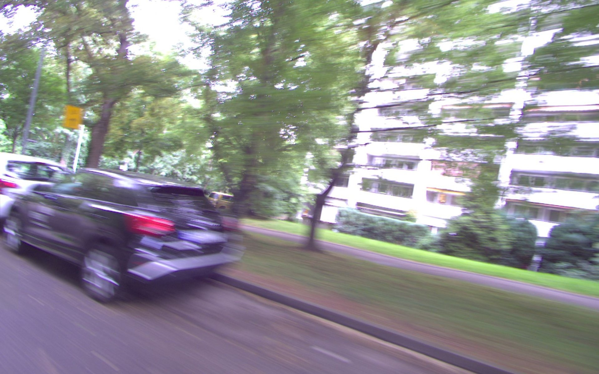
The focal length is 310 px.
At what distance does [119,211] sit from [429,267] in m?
10.00

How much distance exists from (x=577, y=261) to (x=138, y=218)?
21.8 metres

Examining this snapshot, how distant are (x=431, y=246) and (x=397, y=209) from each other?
1043cm

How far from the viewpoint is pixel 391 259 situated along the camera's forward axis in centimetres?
1150

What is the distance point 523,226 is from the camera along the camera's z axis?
18587 millimetres

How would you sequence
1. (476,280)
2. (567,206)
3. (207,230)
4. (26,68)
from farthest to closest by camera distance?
(567,206)
(26,68)
(476,280)
(207,230)

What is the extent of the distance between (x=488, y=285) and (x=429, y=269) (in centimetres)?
196

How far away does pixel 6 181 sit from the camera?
218 inches

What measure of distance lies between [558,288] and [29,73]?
25082 mm

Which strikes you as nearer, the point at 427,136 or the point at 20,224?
the point at 20,224

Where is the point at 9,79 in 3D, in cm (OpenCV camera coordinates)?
(-1513, -579, 1598)

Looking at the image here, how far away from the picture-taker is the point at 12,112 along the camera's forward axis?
16350 mm

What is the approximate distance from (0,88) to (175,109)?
8.81 metres

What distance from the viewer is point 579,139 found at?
22.5 ft

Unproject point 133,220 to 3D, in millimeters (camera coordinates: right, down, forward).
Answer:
(-1883, 273, 3462)

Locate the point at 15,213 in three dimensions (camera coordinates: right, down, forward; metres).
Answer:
(-4.57, 0.28, 4.93)

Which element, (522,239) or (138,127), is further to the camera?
(138,127)

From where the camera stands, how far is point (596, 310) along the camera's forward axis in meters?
7.04

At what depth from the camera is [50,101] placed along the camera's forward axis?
56.8ft

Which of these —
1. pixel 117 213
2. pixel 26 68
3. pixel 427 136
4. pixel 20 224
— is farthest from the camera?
pixel 26 68

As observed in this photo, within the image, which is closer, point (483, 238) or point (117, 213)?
point (117, 213)

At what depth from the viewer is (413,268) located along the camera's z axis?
1008 cm

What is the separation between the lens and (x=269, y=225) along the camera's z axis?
1587 cm
